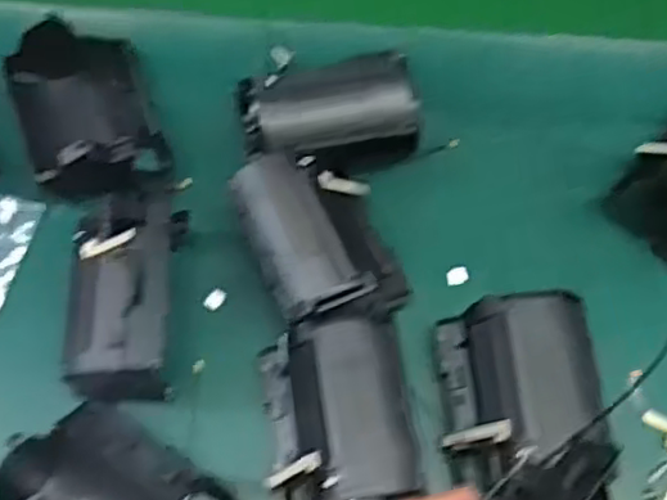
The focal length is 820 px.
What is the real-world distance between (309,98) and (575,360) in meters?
0.136

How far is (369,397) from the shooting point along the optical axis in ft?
0.885

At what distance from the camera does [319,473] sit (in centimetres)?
26.3

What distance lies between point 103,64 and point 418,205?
6.22 inches

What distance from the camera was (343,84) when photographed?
1.038 ft

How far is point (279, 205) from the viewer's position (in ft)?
0.976

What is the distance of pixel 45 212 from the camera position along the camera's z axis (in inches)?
13.39

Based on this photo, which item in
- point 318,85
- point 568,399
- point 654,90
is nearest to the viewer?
point 568,399

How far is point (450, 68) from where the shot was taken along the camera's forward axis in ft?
1.159

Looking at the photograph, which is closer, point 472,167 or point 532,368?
point 532,368

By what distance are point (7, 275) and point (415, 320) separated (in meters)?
0.166

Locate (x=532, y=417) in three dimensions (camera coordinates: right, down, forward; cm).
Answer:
(6.4, 5.3, 26.5)

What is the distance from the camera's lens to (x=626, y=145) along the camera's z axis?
13.52 inches

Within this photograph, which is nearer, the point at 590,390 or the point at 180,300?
the point at 590,390

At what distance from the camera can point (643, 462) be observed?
0.969ft

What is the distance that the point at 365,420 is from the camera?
0.265 metres

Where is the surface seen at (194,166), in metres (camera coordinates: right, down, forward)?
(-0.059, -0.036, 0.348)

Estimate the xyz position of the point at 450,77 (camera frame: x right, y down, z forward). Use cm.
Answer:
(5.0, -7.4, 35.3)

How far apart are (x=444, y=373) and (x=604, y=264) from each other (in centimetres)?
8.4

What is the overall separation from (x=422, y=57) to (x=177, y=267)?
0.137 m

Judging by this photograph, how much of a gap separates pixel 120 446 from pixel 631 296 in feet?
0.672

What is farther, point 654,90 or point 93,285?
point 654,90

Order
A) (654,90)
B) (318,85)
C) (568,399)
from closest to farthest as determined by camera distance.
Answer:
(568,399) < (318,85) < (654,90)
